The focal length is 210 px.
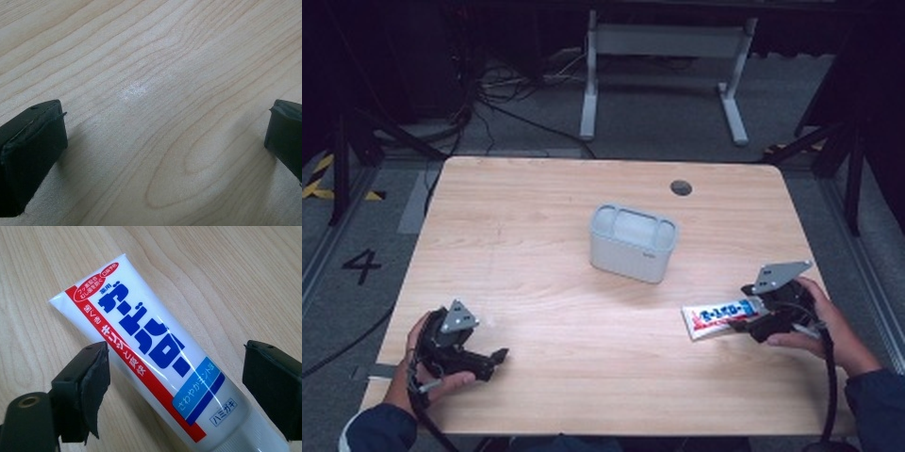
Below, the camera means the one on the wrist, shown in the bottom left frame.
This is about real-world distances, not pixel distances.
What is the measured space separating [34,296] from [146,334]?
9.0 cm

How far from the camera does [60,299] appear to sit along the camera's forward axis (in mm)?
131

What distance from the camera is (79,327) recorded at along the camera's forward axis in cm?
12.7

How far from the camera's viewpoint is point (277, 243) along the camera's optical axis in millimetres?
174

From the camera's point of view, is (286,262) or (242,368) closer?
(242,368)

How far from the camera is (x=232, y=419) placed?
0.299 ft

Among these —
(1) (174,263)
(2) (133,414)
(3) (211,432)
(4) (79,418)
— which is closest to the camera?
(4) (79,418)

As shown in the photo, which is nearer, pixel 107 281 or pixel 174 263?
pixel 107 281

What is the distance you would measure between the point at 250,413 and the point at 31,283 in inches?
6.23

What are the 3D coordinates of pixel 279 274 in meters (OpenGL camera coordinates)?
(0.107, 0.053, -0.164)

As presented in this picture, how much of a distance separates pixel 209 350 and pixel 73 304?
9.4 centimetres

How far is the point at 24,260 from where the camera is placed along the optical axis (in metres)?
0.153

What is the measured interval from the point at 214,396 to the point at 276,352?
0.108 feet

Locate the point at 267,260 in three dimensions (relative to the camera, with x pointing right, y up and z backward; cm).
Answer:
(9.8, 6.6, -16.8)

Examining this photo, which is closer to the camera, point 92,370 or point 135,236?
point 92,370

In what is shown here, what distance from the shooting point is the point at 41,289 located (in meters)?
0.147

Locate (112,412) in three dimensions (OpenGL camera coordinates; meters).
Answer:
(-0.023, -0.045, -0.125)

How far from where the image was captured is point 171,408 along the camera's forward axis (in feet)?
0.325

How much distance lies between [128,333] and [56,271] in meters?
0.084

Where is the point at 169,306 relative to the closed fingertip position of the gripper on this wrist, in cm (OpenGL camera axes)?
(0.0, 3.0, -3.7)

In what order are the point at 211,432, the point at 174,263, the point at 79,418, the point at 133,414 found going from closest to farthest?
1. the point at 79,418
2. the point at 211,432
3. the point at 133,414
4. the point at 174,263

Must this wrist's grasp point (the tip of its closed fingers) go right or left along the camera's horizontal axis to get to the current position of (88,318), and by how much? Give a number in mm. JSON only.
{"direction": "left", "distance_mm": 50}

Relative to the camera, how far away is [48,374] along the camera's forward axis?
0.425 feet

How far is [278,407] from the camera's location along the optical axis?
7.4 cm

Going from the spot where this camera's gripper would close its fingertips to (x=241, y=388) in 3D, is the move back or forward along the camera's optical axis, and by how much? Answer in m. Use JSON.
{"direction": "forward", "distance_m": 0.022}

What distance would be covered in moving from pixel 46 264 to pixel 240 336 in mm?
151

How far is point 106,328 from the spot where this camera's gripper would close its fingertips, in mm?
41
